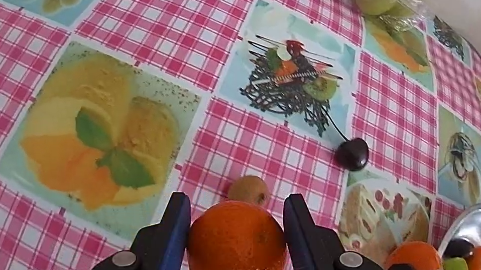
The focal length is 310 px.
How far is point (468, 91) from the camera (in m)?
0.351
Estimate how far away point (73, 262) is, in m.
0.154
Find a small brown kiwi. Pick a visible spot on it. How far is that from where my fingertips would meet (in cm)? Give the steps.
Where the fingertips would meet: pixel (233, 199), depth ≈ 13.1 cm
Small brown kiwi: pixel (248, 188), depth ≈ 18.6 cm
Ahead = object depth - fingertip depth = 18.6 - 13.1 = 5.5 cm
Right of the fingertips ≈ 0.9 cm
Down from the fingertips ≈ 0.8 cm
Distance = sqrt(ahead^2 + right^2 + down^2) = sqrt(5.5^2 + 0.9^2 + 0.8^2) = 5.6 cm
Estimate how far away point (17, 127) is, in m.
0.172
